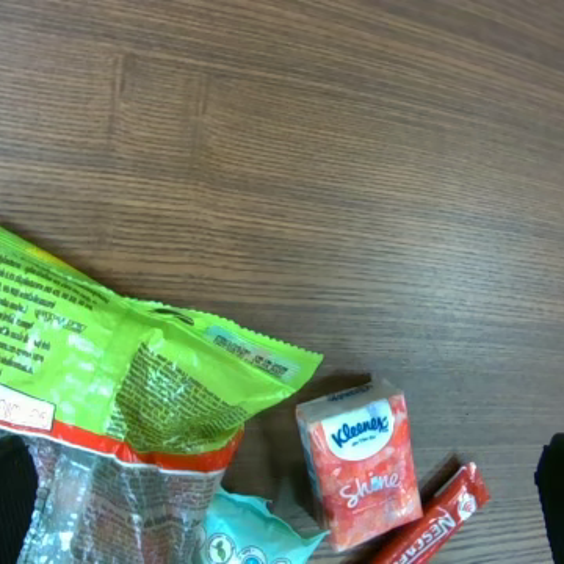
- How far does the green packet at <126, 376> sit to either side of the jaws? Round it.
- 2 inches to the left
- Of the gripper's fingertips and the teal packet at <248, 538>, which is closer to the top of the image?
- The gripper's fingertips
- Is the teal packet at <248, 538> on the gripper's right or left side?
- Left
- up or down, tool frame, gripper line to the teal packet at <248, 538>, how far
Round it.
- 5 inches down
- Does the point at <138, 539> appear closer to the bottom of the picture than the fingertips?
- Yes
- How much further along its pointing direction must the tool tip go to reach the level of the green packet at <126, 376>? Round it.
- 3 inches
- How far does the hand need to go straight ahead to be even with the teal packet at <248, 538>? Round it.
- 3 inches
